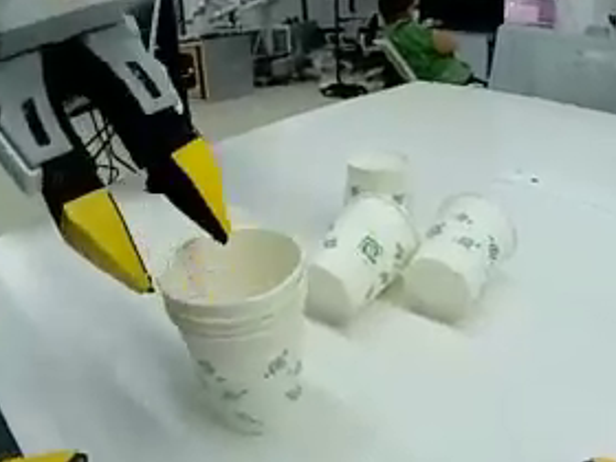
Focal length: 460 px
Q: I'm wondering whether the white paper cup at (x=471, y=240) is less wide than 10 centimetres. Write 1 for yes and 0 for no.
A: 1
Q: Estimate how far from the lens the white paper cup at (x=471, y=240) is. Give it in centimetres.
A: 32.3 centimetres
